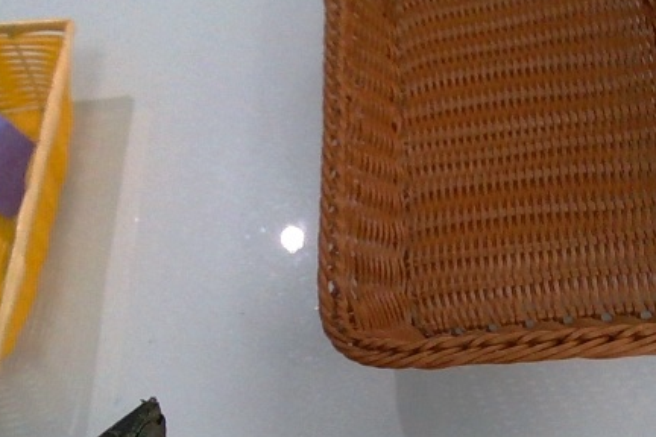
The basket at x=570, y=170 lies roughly 310 mm from the fingertips.
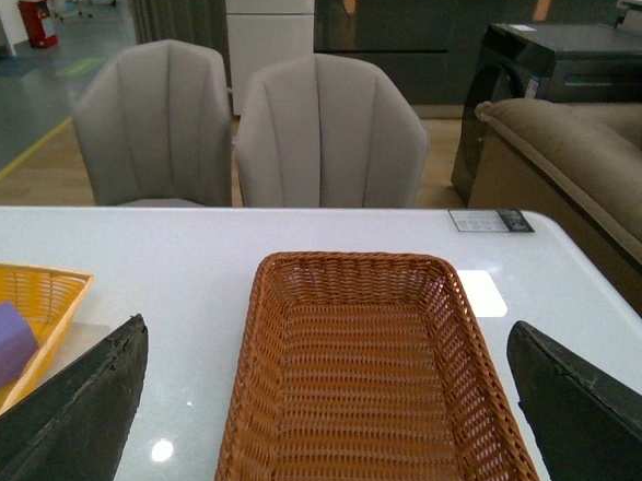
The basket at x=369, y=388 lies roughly 409 mm from the fingertips.
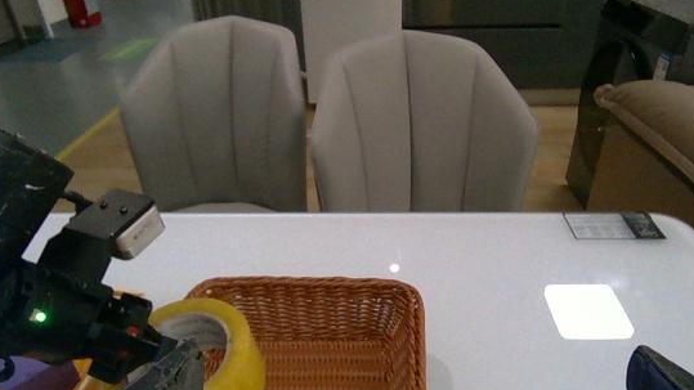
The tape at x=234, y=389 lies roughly 340 mm from the fingertips.
